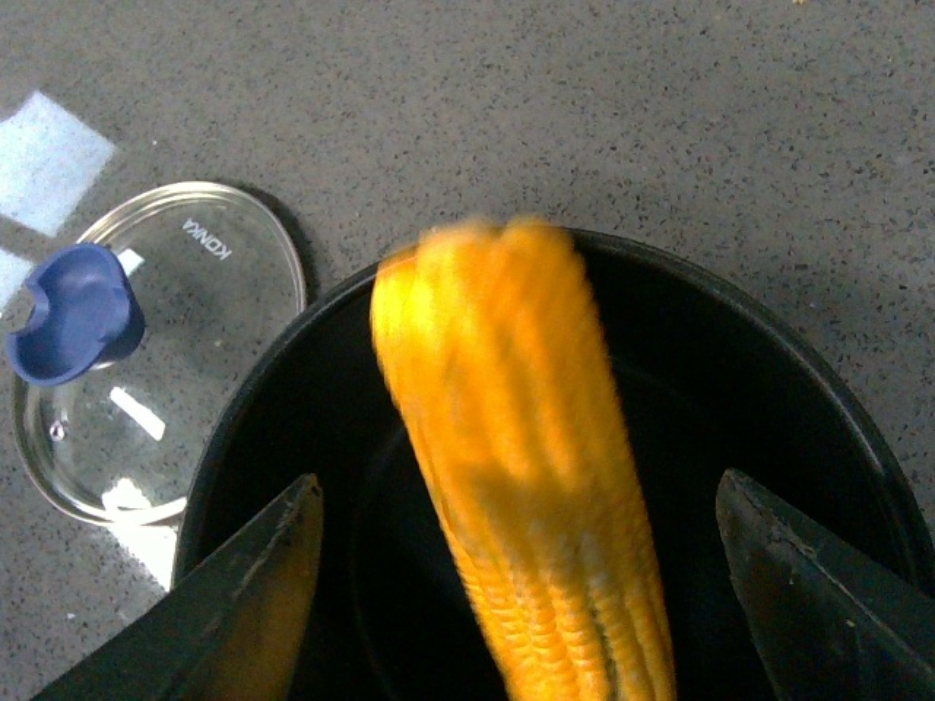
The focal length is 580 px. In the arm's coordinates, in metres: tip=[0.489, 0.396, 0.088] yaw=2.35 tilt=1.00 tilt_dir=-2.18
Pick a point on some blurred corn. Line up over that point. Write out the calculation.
Blurred corn: at (528, 495)
Going straight down, the gripper lands at: (538, 517)
Error right in the picture ~ -0.002 m
Error up in the picture ~ 0.004 m
Picture right, in the arm's axes = (cos(yaw), sin(yaw)) = (cos(2.35), sin(2.35)) = (-0.703, 0.711)
Picture up, in the arm's axes = (-sin(yaw), cos(yaw)) = (-0.711, -0.703)
Move = error right * picture right + error up * picture up = -0.002 * (-0.703, 0.711) + 0.004 * (-0.711, -0.703) = (-0.001, -0.004) m
New position = tip + move = (0.489, 0.396) + (-0.001, -0.004) = (0.488, 0.392) m
Length of the move = sqrt((-0.001)**2 + (-0.004)**2) = 0.004 m
Already lined up (within 0.02 m)? 0.004 < 0.02, so yes
